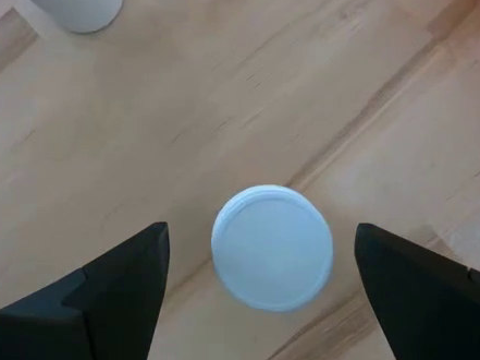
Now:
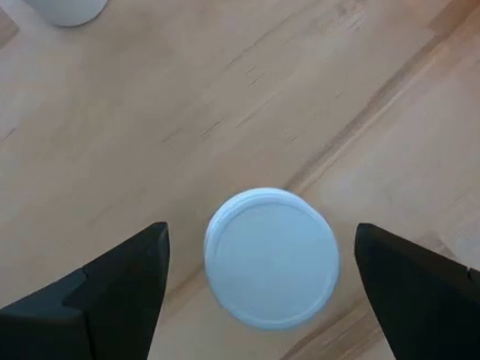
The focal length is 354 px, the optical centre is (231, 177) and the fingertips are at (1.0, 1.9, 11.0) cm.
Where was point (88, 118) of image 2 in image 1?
[101, 121]
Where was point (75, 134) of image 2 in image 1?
[89, 137]
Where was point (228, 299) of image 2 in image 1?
[234, 286]
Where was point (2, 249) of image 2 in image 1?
[18, 248]
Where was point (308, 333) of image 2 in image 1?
[310, 321]
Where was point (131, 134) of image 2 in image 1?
[141, 136]
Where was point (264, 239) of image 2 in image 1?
[265, 233]
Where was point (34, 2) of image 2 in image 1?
[52, 11]
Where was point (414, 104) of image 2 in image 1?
[412, 103]
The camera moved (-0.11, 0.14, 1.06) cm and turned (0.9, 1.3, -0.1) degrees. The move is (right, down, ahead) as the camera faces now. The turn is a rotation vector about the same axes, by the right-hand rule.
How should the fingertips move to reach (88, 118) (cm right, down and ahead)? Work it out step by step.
In image 1: (101, 121)
Lens distortion: small
With the camera's turn undone = (101, 121) rotated by (-0.9, -1.3, 0.1) degrees = (92, 126)
Shift in y = 126 - 118 = 8 px, too small to triangulate
Depth ~ 17.0 cm
Right of the camera = (x - centre x) * depth / focal length = (88 - 231) * 17.0 / 354 = -6.9 cm
Down from the camera = (y - centre y) * depth / focal length = (118 - 177) * 17.0 / 354 = -2.8 cm
From the fingertips = (right, down, depth) - fingertips = (-6.9, -2.8, 17.0) - (1.0, 1.9, 11.0) = (-7.9, -4.7, 6.0) cm
Between the fingers? no
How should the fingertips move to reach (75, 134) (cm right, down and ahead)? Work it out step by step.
In image 1: (89, 137)
Lens distortion: small
With the camera's turn undone = (89, 137) rotated by (-0.9, -1.3, 0.1) degrees = (80, 142)
Shift in y = 142 - 134 = 8 px, too small to triangulate
Depth ~ 16.9 cm
Right of the camera = (x - centre x) * depth / focal length = (75 - 231) * 16.9 / 354 = -7.4 cm
Down from the camera = (y - centre y) * depth / focal length = (134 - 177) * 16.9 / 354 = -2.1 cm
From the fingertips = (right, down, depth) - fingertips = (-7.4, -2.1, 16.9) - (1.0, 1.9, 11.0) = (-8.4, -4.0, 5.9) cm
Between the fingers? no
